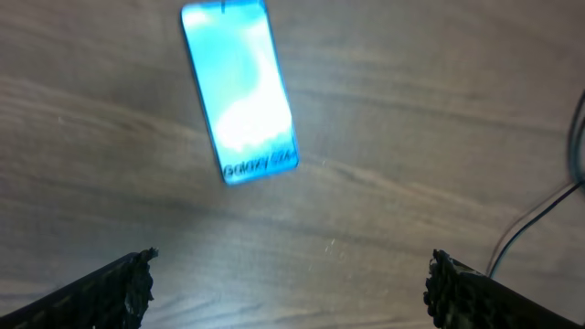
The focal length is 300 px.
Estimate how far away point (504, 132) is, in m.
0.367
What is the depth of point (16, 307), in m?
0.249
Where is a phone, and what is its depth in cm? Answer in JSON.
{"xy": [226, 26], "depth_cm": 25.6}
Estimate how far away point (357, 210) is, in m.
0.325
